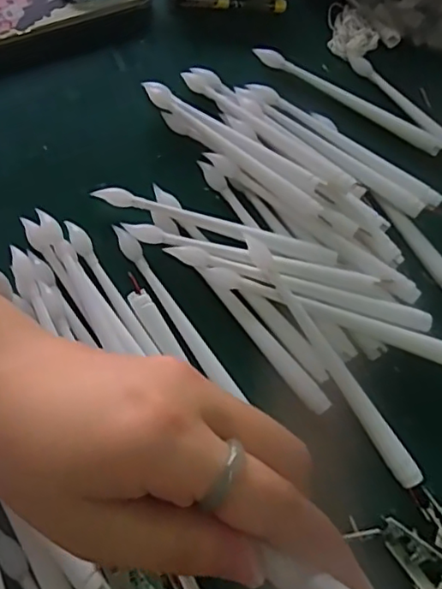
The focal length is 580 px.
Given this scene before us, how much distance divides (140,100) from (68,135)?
0.193 ft

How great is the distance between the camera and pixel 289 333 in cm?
33.4

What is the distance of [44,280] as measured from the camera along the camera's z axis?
1.026 feet

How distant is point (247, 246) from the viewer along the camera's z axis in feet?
1.12

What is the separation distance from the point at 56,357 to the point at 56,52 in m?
0.28

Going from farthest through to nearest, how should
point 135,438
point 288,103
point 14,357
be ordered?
point 288,103, point 14,357, point 135,438

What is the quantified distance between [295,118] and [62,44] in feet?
0.58

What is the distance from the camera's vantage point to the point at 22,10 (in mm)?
385

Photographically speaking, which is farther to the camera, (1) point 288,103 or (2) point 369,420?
(1) point 288,103

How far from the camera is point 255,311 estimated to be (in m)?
0.34

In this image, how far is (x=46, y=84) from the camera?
0.38 m

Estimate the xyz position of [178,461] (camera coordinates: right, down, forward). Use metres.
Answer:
(-0.013, 0.044, 0.167)

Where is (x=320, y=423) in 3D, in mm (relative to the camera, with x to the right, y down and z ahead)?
(47, 62, 325)

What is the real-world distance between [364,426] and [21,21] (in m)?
0.34

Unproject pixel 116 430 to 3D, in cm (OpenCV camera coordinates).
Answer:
(-3.1, 3.7, 16.8)

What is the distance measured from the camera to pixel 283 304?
1.104ft

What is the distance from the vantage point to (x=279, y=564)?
0.18 meters

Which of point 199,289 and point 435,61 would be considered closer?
point 199,289

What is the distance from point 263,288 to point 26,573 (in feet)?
0.59

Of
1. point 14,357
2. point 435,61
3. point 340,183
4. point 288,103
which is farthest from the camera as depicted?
point 435,61

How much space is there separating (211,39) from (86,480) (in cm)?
35.9

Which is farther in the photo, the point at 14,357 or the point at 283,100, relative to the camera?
the point at 283,100

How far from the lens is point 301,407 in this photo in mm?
328
